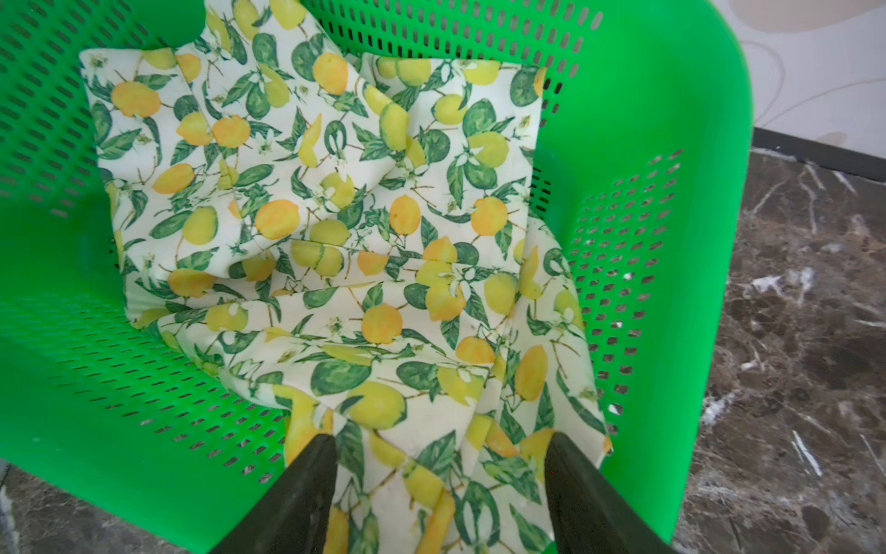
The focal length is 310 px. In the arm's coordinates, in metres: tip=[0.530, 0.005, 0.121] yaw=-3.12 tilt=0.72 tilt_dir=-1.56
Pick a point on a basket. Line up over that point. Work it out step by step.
Basket: pixel (672, 239)
Spot straight below the gripper: (439, 442)
Gap right in the picture ≈ 0.095 m
Gap up in the picture ≈ 0.069 m
Picture right, in the arm's axes = (cos(yaw), sin(yaw)) = (cos(-3.12), sin(-3.12)) = (-1.000, -0.022)
Picture up, in the arm's axes = (-sin(yaw), cos(yaw)) = (0.022, -1.000)
Move = gap right × picture right + gap up × picture up = 0.095 × (-1.000, -0.022) + 0.069 × (0.022, -1.000) = (-0.093, -0.071) m
New position = tip + move = (0.530, 0.005) + (-0.093, -0.071) = (0.437, -0.066) m
Distance to move = √((-0.093)² + (-0.071)²) = 0.117 m
Lined up to begin with (within 0.02 m)? 0.117 ≥ 0.02, so no
